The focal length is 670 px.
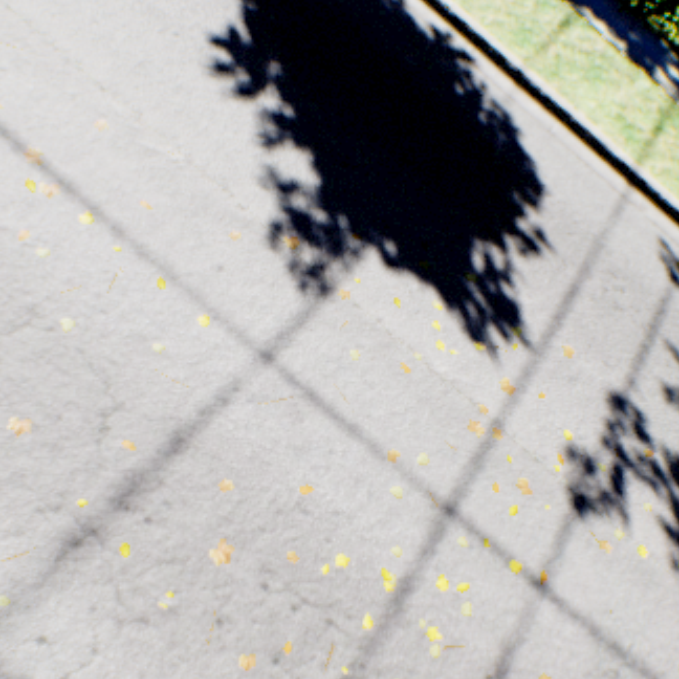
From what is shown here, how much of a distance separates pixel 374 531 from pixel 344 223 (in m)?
2.77

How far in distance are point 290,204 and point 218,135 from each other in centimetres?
85

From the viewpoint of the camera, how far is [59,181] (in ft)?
16.4

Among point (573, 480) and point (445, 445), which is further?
point (573, 480)

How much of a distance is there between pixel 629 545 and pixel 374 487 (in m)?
2.40

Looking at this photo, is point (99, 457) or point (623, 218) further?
point (623, 218)

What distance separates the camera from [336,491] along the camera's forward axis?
464cm

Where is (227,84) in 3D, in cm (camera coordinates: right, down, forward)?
(-103, -222, 634)

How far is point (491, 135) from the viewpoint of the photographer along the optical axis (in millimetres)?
7759

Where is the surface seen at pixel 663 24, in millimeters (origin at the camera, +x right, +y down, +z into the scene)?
(4711, -4506, 10990)

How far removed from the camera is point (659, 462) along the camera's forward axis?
624cm

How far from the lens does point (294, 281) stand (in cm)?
548

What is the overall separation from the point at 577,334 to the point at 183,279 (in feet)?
12.6

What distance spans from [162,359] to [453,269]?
2972 mm

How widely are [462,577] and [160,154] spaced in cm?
403

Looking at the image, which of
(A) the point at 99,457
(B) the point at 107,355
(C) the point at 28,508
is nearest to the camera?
(C) the point at 28,508

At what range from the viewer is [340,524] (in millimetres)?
4511

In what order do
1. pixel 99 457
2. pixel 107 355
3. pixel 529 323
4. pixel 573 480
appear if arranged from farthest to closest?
pixel 529 323 → pixel 573 480 → pixel 107 355 → pixel 99 457

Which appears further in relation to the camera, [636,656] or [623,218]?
[623,218]

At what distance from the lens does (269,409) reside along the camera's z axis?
4752mm

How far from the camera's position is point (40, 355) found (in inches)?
167

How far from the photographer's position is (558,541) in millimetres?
5263

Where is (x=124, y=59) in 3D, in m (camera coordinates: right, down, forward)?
(-1.83, -2.30, 5.94)
